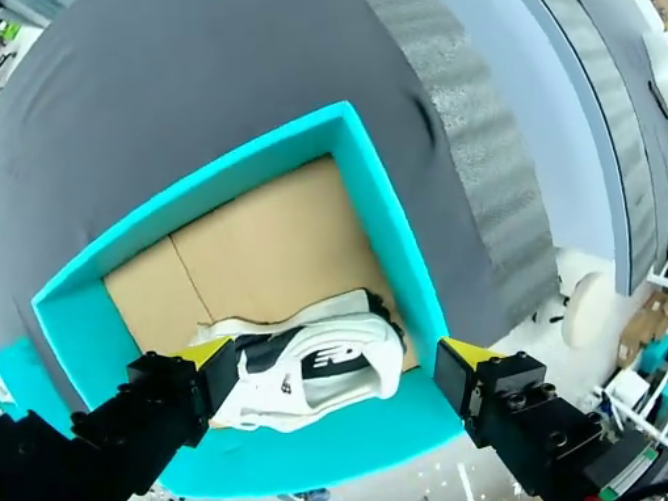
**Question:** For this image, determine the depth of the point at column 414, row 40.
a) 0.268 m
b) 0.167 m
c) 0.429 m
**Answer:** a

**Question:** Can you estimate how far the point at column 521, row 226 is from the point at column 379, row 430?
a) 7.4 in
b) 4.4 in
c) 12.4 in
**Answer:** c

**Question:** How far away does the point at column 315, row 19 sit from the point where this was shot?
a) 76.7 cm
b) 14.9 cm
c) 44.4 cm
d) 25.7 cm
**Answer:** d

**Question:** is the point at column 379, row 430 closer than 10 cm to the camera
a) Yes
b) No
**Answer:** b

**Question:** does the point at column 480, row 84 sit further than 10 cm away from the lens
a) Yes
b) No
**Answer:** a

